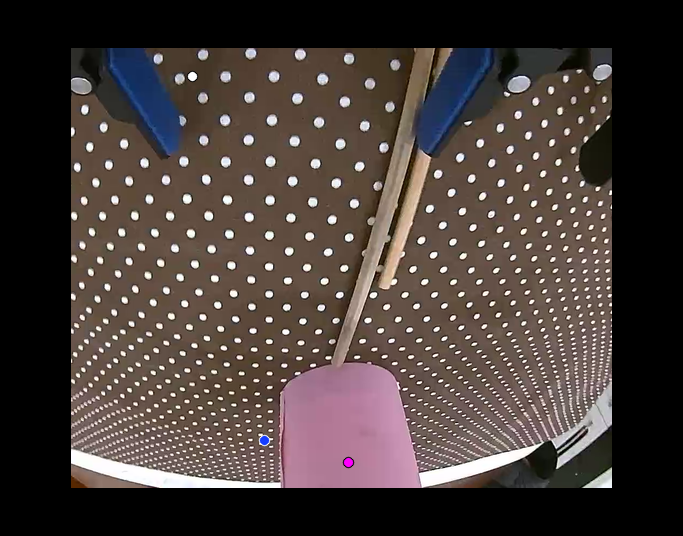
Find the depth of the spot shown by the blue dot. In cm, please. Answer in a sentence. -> The camera is separated from the spot shown by the blue dot by 24.9 centimetres.
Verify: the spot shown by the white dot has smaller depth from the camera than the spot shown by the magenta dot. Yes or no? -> Yes.
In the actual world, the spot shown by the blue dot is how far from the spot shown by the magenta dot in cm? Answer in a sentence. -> The distance from the spot shown by the blue dot to the spot shown by the magenta dot is 13.3 centimetres.
